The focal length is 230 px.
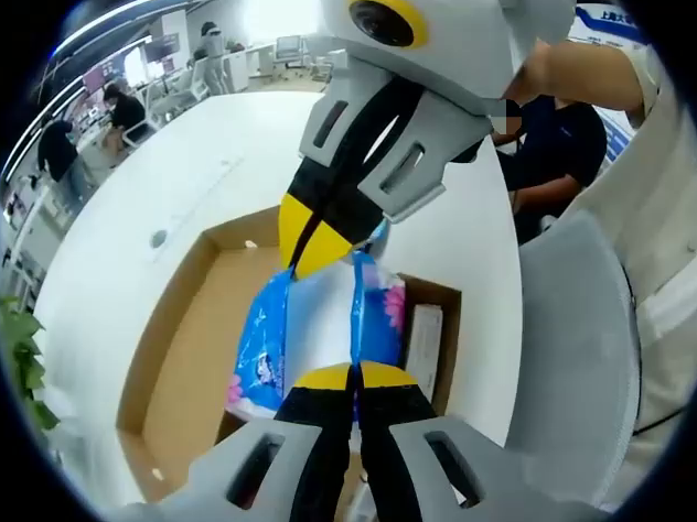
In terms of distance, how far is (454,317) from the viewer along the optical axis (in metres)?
0.18

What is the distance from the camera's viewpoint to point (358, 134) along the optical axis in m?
0.10

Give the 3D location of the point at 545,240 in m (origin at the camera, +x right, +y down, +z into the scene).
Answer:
(0.326, -0.033, 0.284)

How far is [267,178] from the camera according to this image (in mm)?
387

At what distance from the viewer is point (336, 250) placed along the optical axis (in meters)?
0.12

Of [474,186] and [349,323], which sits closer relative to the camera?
[349,323]

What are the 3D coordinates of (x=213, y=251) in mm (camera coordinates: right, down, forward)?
(-179, -12, 273)

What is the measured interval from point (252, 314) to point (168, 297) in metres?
0.18

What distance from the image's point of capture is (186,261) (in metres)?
0.24

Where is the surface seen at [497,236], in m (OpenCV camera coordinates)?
(0.257, -0.043, 0.342)

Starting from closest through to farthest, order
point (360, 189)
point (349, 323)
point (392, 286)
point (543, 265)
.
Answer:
point (360, 189) < point (349, 323) < point (392, 286) < point (543, 265)

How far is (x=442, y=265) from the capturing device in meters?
0.30

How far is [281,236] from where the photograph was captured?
0.13 meters

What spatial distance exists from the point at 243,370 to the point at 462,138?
16.3cm

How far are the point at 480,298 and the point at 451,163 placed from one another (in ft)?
1.04

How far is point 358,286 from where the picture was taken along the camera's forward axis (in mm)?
137

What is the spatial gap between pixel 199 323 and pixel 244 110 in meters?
0.69

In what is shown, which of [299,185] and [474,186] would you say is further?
[474,186]

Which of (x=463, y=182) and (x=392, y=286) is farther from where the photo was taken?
(x=463, y=182)

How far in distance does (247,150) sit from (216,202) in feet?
0.55

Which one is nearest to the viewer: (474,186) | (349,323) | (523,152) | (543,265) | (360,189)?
(360,189)

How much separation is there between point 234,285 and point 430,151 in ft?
0.70

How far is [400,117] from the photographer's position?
96mm
